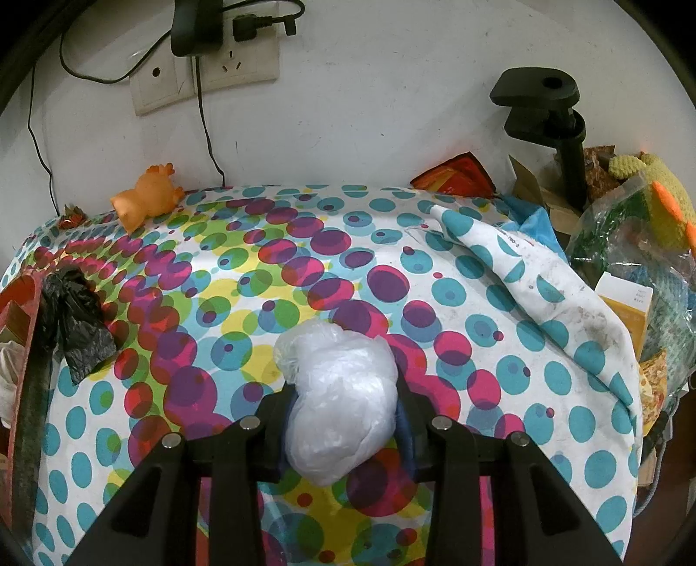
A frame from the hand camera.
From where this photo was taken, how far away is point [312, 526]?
Approximately 8.2 centimetres.
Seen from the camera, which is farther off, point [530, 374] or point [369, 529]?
Point [530, 374], I'd say.
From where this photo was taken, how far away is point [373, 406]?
About 8.4 centimetres from the camera.
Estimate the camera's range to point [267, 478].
It's 6.5 centimetres away.
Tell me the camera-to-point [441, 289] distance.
About 16.7 centimetres.
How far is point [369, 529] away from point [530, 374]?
It's about 12.1 centimetres.
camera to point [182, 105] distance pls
About 18.1 centimetres from the camera.
